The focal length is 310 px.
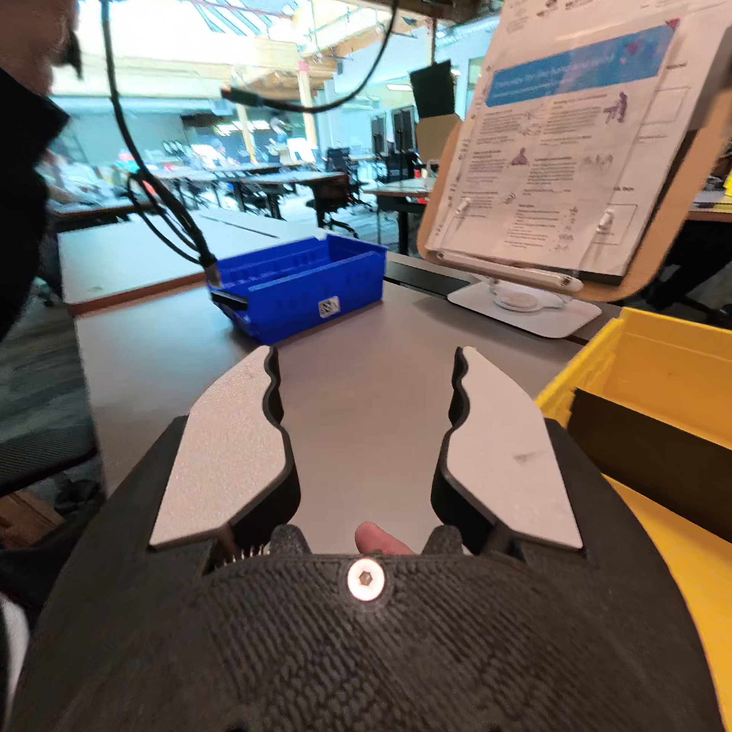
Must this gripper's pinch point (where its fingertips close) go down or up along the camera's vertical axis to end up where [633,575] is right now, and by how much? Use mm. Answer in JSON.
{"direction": "down", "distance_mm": 45}

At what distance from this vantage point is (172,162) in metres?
4.717

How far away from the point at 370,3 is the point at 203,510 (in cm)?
748.1

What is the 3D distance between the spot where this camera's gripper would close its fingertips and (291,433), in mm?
238

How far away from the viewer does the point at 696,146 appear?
32.8 centimetres

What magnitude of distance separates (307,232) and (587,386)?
1.016 meters

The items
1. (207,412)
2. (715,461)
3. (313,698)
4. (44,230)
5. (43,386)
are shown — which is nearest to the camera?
(313,698)

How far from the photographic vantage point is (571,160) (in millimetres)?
401

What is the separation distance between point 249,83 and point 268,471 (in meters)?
6.850

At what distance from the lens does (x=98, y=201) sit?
2.557 m

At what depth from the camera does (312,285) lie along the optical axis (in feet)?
1.667

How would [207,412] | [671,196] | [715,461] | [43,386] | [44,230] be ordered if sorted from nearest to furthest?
[207,412] → [715,461] → [44,230] → [671,196] → [43,386]

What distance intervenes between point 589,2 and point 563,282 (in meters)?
0.363

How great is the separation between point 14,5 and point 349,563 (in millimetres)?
393

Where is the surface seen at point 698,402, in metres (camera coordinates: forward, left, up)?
(0.308, -0.334, -0.036)

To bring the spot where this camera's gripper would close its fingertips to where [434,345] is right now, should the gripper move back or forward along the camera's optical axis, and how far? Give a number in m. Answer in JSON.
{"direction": "forward", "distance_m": 0.338}

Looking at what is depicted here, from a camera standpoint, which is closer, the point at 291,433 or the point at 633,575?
the point at 633,575

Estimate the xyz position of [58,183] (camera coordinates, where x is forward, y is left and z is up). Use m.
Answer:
(2.865, 2.872, 1.705)

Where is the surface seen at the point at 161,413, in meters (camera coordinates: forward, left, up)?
(0.392, 0.260, -0.060)

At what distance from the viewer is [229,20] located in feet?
14.320

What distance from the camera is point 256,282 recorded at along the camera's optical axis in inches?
25.29

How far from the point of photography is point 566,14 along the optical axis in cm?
41.1

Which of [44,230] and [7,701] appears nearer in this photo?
[7,701]

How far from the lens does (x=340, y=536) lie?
0.253 metres

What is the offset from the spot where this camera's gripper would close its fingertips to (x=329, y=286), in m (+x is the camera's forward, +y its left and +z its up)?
(0.387, 0.063, 0.130)

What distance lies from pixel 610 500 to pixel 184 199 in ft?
19.318

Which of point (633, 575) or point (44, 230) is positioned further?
point (44, 230)
